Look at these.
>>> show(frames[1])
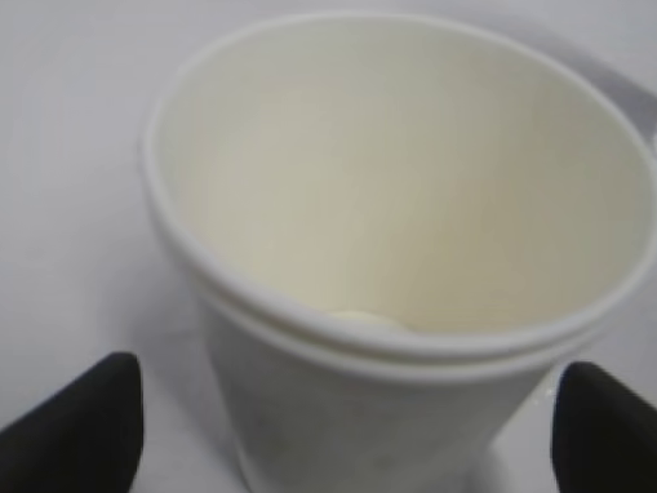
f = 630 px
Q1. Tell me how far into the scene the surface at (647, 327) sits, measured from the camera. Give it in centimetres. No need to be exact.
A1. approximately 17 cm

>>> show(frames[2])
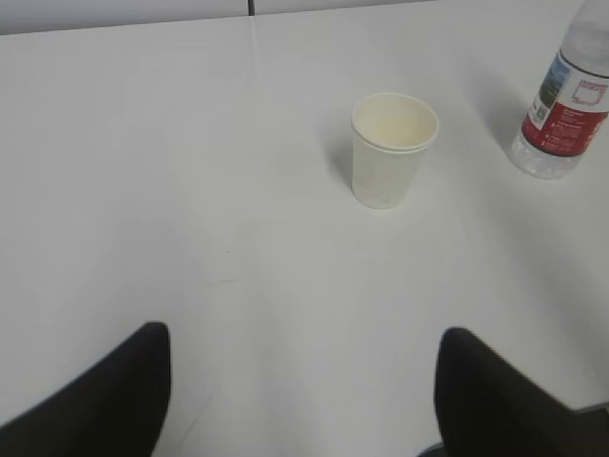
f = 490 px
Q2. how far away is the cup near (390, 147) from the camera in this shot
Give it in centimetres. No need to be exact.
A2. approximately 38 cm

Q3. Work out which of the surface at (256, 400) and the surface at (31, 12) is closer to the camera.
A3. the surface at (256, 400)

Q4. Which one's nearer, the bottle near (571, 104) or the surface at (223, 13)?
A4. the bottle near (571, 104)

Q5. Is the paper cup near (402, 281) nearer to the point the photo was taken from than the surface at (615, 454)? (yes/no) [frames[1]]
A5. no

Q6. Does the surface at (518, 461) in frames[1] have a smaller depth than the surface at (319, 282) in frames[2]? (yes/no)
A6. yes

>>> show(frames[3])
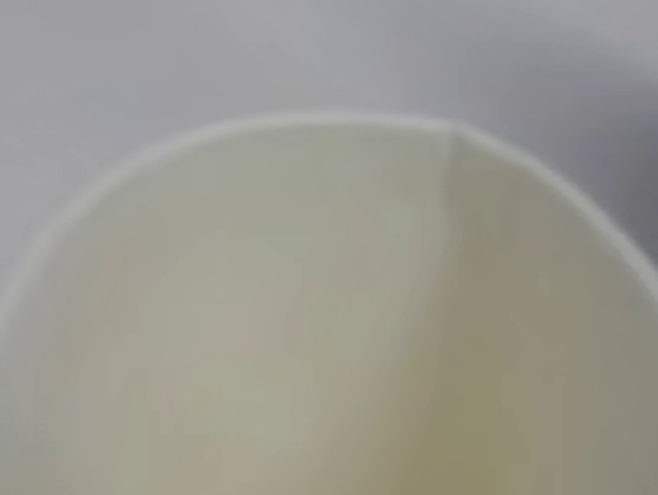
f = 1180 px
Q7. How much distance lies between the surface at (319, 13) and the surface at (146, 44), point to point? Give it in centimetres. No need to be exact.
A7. approximately 5 cm

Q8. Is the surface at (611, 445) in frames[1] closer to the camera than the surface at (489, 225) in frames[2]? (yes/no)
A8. yes

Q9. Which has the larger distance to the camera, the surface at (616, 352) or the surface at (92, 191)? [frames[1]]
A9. the surface at (92, 191)

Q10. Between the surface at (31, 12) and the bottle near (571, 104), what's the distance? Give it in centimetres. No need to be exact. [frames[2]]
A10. approximately 64 cm

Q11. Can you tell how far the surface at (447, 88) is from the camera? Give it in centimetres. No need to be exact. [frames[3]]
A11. approximately 29 cm

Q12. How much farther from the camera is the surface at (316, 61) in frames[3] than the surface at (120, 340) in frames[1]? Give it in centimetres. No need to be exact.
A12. 13 cm

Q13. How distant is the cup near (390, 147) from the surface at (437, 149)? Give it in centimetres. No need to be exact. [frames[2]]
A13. approximately 15 cm

